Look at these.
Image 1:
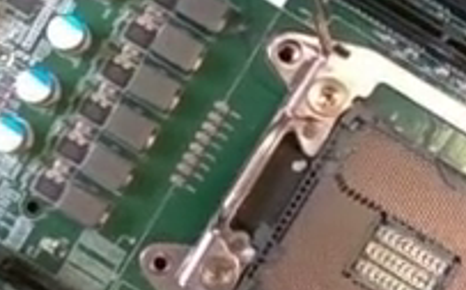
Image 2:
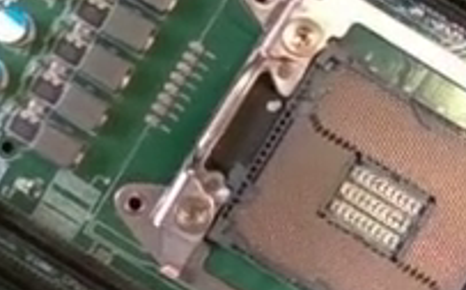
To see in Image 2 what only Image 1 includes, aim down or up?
up

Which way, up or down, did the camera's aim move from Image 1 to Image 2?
down

